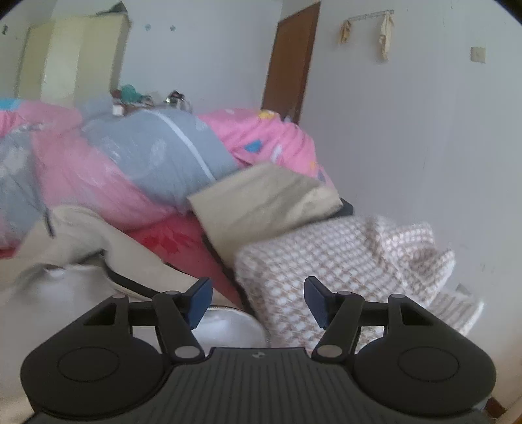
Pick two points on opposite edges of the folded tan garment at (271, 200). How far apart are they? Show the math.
True size ~ 23.9 cm
Edges: (205, 234), (315, 179)
Size in pixels = sqrt((315 - 205)**2 + (234 - 179)**2) = 123 px
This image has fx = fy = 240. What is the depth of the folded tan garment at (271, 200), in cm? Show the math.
Distance from the camera = focal length * true size / size in pixels = 240 * 23.9 / 123 = 46.6 cm
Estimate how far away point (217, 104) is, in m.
2.34
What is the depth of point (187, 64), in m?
2.01
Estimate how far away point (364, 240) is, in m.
0.32
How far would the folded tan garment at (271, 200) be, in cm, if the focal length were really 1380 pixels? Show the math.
Distance from the camera = focal length * true size / size in pixels = 1380 * 23.9 / 123 = 268.1 cm
